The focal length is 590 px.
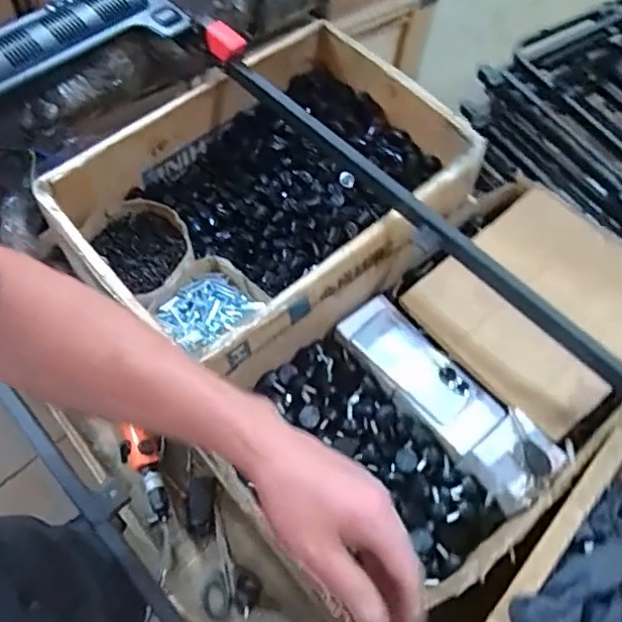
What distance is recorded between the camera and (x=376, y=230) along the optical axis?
74.2cm

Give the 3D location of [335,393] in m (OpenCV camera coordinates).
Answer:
(0.031, 0.106, 0.764)

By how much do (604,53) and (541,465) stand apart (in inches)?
57.49

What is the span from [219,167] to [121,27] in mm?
241

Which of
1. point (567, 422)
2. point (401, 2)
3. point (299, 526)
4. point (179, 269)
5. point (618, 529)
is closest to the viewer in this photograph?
point (299, 526)

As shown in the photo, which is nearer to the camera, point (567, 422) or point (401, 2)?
point (567, 422)

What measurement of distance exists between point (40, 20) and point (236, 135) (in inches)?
12.30

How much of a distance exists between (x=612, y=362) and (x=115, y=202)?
2.188ft

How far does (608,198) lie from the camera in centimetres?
143.3

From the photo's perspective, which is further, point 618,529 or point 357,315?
point 357,315

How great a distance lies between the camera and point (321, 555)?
1.306ft

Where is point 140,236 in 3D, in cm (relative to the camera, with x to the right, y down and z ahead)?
(-25.0, -10.9, 86.3)

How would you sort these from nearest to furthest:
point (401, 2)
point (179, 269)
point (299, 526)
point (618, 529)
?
point (299, 526) → point (618, 529) → point (179, 269) → point (401, 2)

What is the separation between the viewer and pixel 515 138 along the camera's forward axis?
156.7cm

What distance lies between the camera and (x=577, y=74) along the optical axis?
5.743 feet

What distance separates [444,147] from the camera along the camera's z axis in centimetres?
87.5

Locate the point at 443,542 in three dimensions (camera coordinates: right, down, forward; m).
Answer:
(0.148, 0.261, 0.673)

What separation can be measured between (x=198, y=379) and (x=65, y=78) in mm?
612

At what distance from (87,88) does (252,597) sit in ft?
2.444

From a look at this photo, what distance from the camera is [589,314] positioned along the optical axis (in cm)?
75.1

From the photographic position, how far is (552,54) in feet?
5.396

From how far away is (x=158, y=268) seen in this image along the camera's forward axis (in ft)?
2.721

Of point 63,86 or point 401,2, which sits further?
point 401,2
